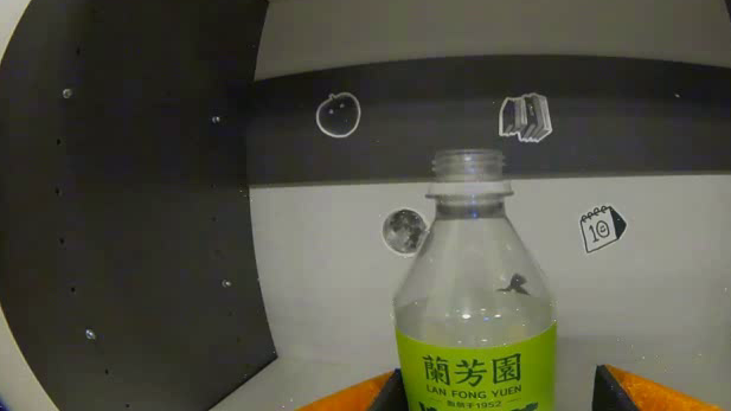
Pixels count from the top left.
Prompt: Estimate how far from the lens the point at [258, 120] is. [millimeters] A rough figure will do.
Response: 352mm.

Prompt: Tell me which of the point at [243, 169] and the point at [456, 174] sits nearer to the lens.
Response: The point at [456, 174].

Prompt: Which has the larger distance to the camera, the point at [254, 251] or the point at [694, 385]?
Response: The point at [254, 251].

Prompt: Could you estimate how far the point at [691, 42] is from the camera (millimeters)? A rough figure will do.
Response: 214mm.

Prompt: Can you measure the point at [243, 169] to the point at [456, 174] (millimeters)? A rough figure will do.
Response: 276mm.

